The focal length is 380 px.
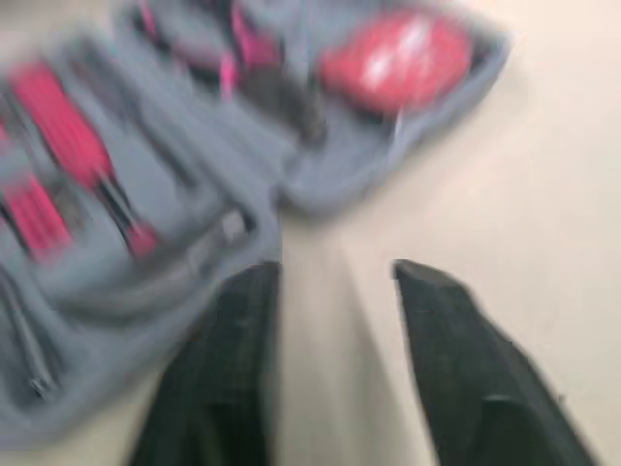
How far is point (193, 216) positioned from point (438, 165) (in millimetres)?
112

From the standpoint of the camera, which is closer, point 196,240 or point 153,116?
point 196,240

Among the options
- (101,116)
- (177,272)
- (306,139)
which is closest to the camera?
(177,272)

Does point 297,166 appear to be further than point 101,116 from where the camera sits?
No

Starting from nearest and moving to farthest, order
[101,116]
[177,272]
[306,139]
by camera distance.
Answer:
1. [177,272]
2. [306,139]
3. [101,116]

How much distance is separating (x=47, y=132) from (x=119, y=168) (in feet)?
0.180

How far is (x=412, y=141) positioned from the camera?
163 millimetres

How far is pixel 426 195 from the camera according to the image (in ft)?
0.554

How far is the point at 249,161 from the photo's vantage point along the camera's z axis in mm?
169

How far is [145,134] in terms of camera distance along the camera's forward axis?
0.195 meters

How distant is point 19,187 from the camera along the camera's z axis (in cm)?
17.8

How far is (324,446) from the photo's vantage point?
0.124 meters

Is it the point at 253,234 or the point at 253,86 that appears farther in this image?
the point at 253,86

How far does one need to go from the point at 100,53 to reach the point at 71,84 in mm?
26

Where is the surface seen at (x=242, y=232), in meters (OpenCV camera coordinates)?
(-0.028, -0.001, 0.154)

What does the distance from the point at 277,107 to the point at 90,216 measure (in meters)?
0.099

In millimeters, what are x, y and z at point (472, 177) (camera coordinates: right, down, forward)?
(71, -26, 171)

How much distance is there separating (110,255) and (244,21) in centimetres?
15.9

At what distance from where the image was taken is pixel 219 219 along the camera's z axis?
15.9 cm

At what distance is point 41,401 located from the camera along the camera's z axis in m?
0.128

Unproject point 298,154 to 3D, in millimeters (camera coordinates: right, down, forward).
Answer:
(-6, -36, 174)

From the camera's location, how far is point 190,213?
0.535 ft

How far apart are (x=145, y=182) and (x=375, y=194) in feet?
0.348
